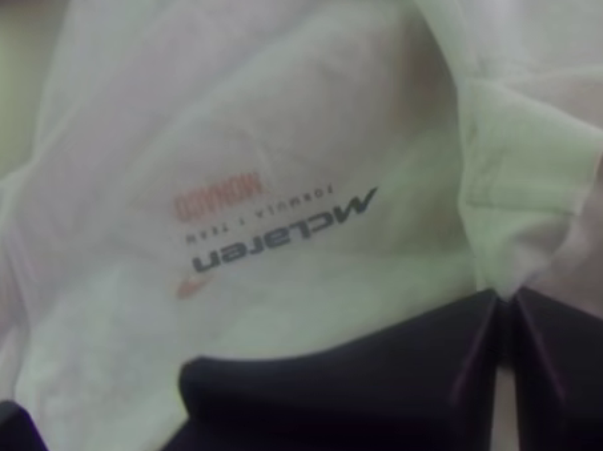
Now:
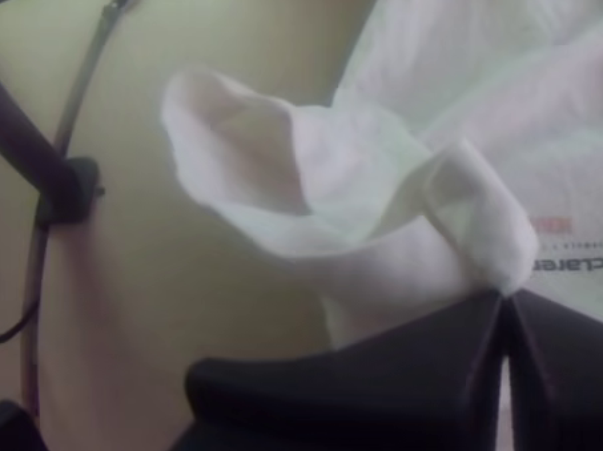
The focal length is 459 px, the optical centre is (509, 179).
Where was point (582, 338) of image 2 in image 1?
on the gripper
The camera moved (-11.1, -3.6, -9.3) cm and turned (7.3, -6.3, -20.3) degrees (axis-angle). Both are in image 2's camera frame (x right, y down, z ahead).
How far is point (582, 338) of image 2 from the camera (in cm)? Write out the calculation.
In image 1: it moves with the camera, so can't triangulate
Estimated depth ~ 6.6 cm
